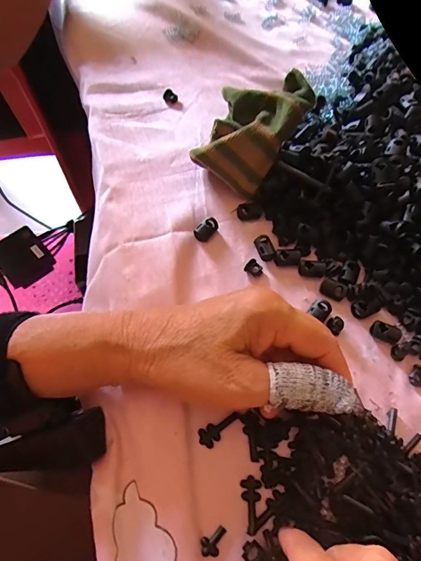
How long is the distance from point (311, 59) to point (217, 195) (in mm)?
227

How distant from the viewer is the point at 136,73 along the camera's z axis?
0.403m

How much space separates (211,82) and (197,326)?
0.312 metres

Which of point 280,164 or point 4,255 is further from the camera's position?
point 4,255

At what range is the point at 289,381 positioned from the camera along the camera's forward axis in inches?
7.85

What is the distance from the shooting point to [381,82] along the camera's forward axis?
37.3cm

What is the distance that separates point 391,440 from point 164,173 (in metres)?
0.274

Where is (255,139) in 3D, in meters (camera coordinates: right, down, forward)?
(0.036, -0.113, 0.300)

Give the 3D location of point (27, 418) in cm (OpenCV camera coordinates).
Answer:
(-11.2, 8.4, 22.9)

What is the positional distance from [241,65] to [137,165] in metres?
0.184

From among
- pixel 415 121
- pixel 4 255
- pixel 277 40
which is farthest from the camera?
pixel 4 255

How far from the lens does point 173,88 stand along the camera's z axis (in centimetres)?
39.4

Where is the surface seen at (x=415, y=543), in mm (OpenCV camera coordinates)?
(116, 149, 212)

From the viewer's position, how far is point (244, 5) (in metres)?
0.482

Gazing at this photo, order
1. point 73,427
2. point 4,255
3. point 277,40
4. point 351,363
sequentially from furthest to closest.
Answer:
point 4,255 > point 277,40 > point 351,363 > point 73,427

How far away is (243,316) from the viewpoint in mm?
205

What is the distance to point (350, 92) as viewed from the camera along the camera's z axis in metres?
0.378

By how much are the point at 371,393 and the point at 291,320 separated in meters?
0.100

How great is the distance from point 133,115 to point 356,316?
0.926ft

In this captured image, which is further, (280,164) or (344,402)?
(280,164)

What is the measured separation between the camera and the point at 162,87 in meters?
0.392

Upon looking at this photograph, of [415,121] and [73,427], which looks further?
[415,121]

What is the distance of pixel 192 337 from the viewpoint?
204mm
